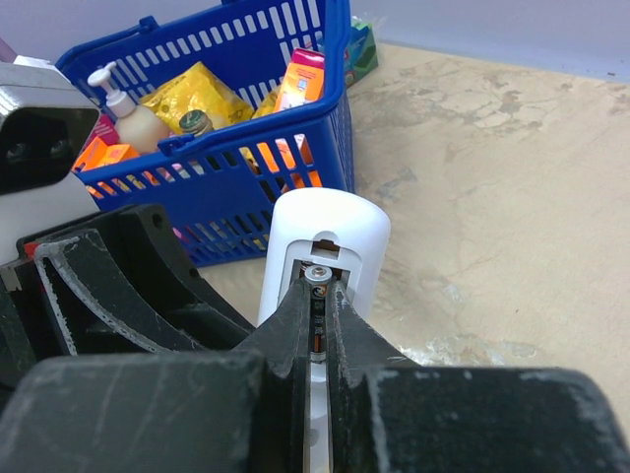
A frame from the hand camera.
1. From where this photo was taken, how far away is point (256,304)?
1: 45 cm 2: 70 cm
1
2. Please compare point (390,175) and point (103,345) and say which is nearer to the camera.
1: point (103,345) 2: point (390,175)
1
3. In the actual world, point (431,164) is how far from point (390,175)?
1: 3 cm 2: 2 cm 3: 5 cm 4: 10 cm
3
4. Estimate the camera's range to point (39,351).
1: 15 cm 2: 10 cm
1
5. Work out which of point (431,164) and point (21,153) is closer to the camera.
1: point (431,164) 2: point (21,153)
2
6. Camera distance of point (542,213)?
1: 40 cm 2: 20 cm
1
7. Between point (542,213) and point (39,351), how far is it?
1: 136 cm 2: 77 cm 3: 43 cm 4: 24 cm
3
